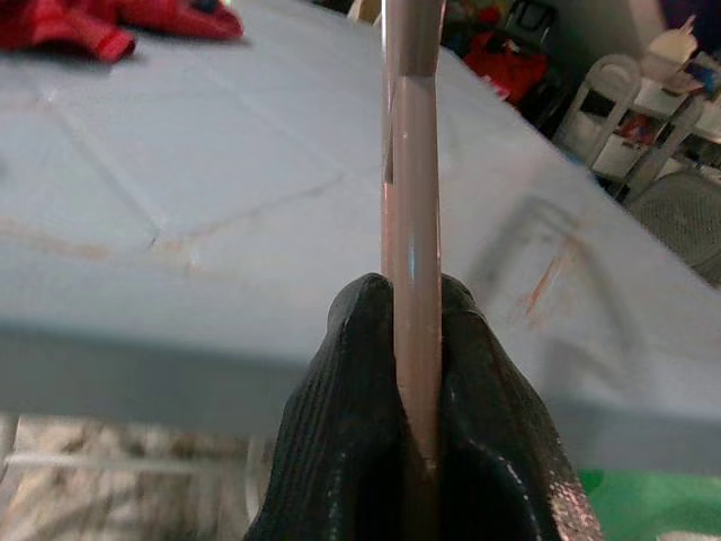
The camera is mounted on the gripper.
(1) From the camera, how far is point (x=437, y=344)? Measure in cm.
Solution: 6.5 cm from the camera.
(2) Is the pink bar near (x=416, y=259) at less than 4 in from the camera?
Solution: yes
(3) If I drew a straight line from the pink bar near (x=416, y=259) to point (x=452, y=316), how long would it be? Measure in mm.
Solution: roughly 11 mm
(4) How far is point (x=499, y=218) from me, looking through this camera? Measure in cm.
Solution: Estimated at 26.0 cm.
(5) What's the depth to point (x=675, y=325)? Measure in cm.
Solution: The camera is 22.4 cm from point (x=675, y=325).
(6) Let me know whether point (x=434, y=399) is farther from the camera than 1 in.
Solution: yes
